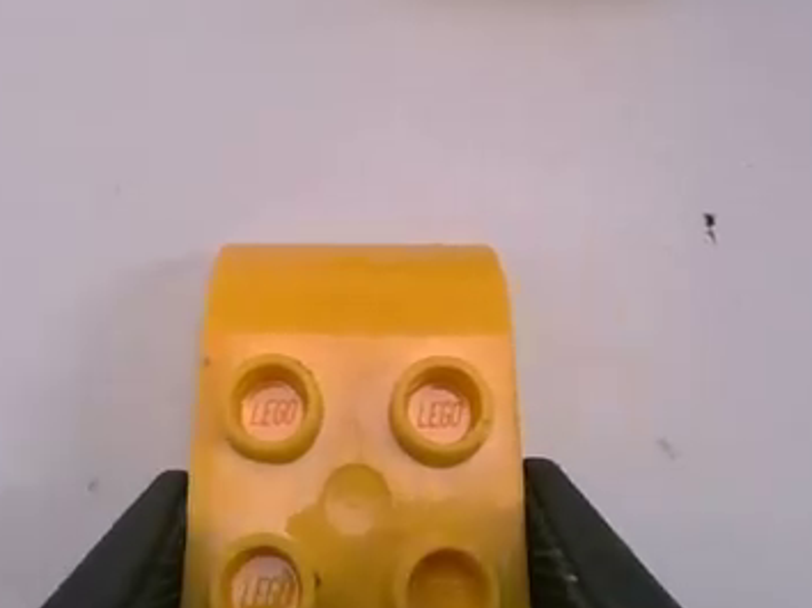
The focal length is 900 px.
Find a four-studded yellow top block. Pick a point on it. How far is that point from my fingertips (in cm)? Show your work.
Where the fingertips would meet: at (356, 517), depth ~ 9.5 cm
Four-studded yellow top block: at (356, 551), depth ~ 8.1 cm
Forward = object depth - fingertip depth = 8.1 - 9.5 = -1.4 cm
Right of the fingertips ~ 0.0 cm
Down from the fingertips ~ -0.2 cm
Straight-line distance = sqrt(forward**2 + right**2 + down**2) = sqrt((-1.4)**2 + 0.0**2 + (-0.2)**2) = 1.4 cm
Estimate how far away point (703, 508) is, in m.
0.10
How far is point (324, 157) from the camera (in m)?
0.12
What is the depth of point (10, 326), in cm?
11.2
